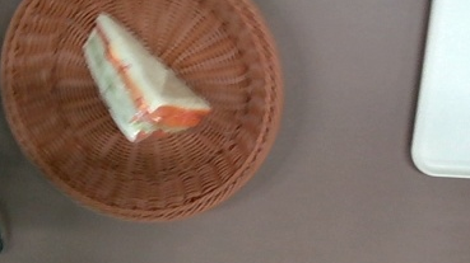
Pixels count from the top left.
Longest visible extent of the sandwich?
0.139 m
